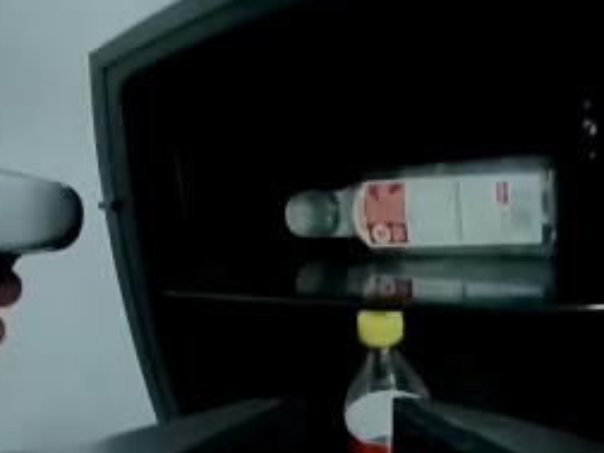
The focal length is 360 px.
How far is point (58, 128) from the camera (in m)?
0.463
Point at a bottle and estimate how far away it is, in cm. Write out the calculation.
Pixel: (447, 207)
Opposite edges: (420, 168), (420, 250)
Size in the image = 250 - 168 = 82 px
Real size ≈ 5.1 cm
Depth = focal length × real size / size in the image = 360 × 5.1 / 82 = 22.4 cm
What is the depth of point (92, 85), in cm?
21.5
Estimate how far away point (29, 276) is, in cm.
41.6
